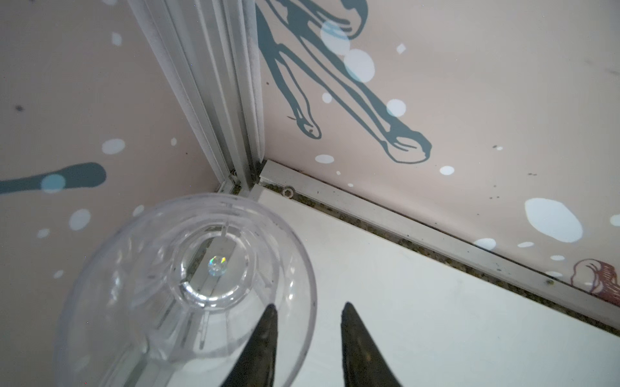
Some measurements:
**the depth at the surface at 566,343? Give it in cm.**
18.1 centimeters

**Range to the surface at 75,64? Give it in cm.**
8.8 centimeters

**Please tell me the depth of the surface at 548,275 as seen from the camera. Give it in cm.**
22.6 centimeters

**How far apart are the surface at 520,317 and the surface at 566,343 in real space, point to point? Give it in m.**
0.039 meters

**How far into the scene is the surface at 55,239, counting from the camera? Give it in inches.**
4.2 inches

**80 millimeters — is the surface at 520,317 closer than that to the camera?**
no

